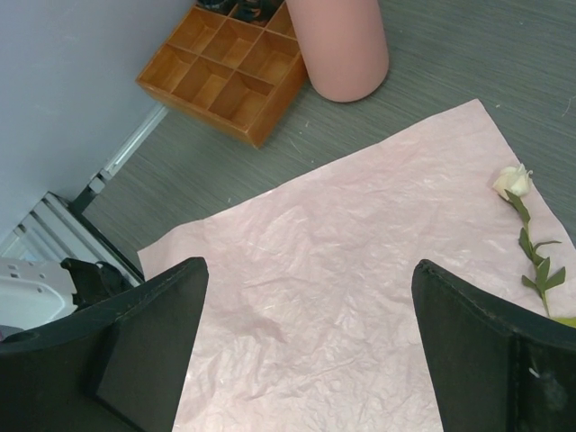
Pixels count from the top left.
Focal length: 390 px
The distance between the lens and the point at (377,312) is 47.0 cm.
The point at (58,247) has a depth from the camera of 67.0 cm.
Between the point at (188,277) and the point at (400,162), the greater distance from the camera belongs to the point at (400,162).
